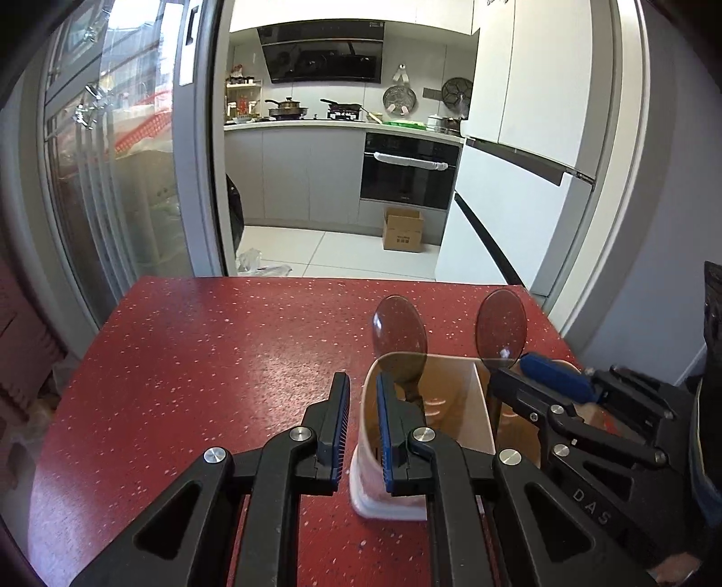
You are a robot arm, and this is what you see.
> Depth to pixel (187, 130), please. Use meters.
0.295
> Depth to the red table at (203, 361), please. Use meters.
0.291
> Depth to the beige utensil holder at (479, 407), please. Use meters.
0.142
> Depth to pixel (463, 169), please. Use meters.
1.079
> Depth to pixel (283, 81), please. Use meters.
1.591
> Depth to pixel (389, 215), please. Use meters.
1.640
